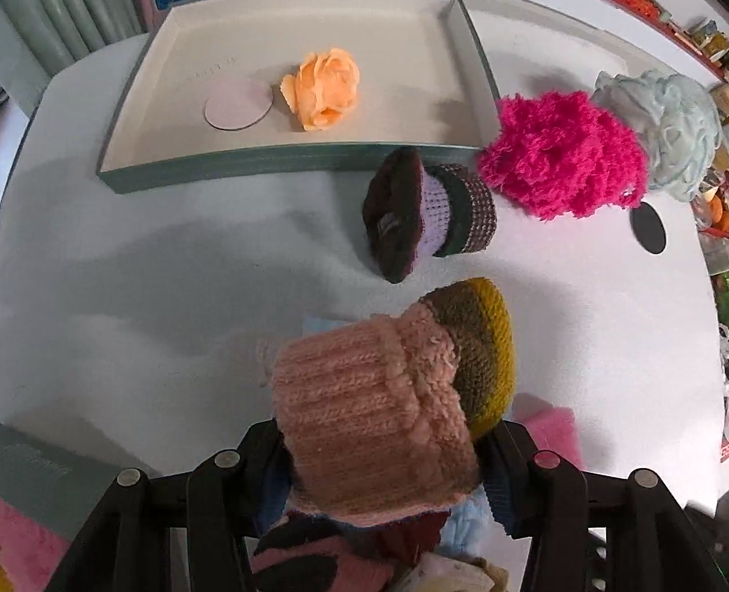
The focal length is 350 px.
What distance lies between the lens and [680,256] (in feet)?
0.842

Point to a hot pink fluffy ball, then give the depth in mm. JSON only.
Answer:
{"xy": [560, 153], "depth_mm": 178}

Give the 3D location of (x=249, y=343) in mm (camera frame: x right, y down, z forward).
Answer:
(-71, 29, 207)

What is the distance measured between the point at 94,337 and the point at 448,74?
35.5cm

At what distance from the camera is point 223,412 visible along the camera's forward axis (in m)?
0.197

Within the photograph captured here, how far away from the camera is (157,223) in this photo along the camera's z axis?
0.216 meters

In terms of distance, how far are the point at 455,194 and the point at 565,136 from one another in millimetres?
83

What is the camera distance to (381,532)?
0.153 metres

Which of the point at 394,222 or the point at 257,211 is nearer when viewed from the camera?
the point at 394,222

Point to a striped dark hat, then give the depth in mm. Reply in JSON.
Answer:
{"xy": [427, 213], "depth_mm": 176}

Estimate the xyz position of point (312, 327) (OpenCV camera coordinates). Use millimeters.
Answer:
(-32, 19, 211)

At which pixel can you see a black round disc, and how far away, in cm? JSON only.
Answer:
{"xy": [647, 228], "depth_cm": 25.6}

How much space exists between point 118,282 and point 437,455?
0.237 m

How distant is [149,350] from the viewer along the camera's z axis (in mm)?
199

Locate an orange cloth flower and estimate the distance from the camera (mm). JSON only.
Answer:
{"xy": [322, 87], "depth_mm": 202}

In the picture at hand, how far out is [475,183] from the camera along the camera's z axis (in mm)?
194

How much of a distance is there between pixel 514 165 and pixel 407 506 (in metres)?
0.196

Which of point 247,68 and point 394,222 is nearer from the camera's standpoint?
point 394,222

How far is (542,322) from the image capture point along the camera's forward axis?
0.226m

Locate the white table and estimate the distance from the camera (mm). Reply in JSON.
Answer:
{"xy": [157, 277], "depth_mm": 209}

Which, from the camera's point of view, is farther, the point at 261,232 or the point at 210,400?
the point at 261,232

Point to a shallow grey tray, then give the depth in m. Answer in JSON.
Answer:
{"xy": [294, 161], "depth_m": 0.215}

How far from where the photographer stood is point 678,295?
0.247m
